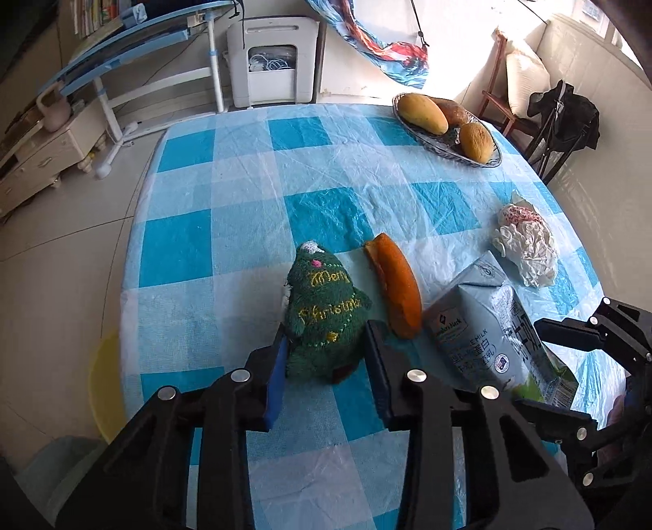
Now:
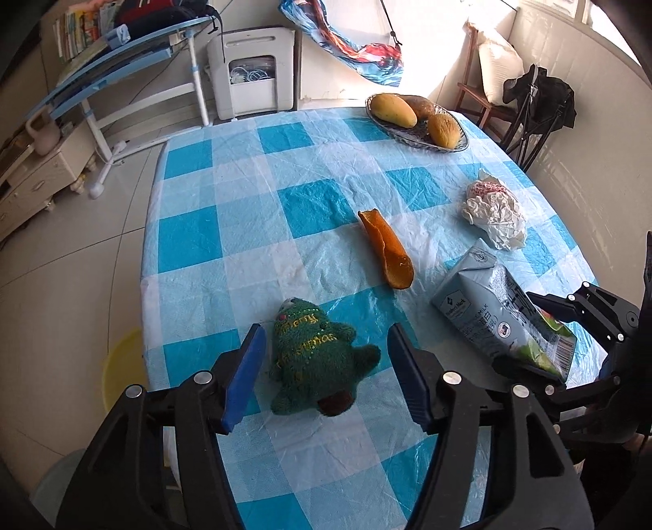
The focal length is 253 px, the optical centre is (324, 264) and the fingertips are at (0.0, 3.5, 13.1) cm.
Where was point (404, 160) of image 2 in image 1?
[432, 171]
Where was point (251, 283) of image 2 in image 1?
[242, 313]
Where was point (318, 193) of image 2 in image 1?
[333, 204]
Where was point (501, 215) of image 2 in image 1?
[536, 249]
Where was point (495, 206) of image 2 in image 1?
[530, 238]
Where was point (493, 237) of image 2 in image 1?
[523, 273]
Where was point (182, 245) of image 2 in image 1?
[168, 255]
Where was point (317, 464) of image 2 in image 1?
[304, 517]
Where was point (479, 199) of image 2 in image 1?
[514, 228]
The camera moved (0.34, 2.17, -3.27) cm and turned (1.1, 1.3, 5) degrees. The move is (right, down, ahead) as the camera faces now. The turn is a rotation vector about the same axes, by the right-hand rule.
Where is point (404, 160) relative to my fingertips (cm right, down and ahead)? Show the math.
In image 1: (432, 171)
Lens distortion: too large to triangulate
Depth by eye: about 25.6 cm
Right of the camera: about 8.9 cm
Down from the camera: about -11.7 cm
Offset = (right, down, depth) - fingertips = (8.9, -11.7, 25.6) - (0.0, 3.5, 13.1) = (8.9, -15.2, 12.5) cm
Is that point where the fingertips would close? no
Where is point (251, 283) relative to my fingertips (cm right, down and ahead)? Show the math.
In image 1: (242, 313)
Lens distortion: small
Without the rotation = (242, 313) rotated by (-1.1, -1.3, -5) degrees = (240, 326)
Shift in y = 326 - 283 = 43 px
Pixels from centre = 326 - 264 = 62 px
Depth = (focal length * move down - pixels from centre * move ahead) / shift = (253 * 2.17 - 62 * (-3.27)) / 43 = (549.01 - (-202.74)) / 43 = 751.75 / 43 = 17.5 cm
Right of the camera: about -5.2 cm
Down from the camera: about 1.4 cm
Offset = (right, down, depth) - fingertips = (-5.2, 1.4, 17.5) - (0.0, 3.5, 13.1) = (-5.2, -2.1, 4.4) cm
Is that point where the fingertips would close? no
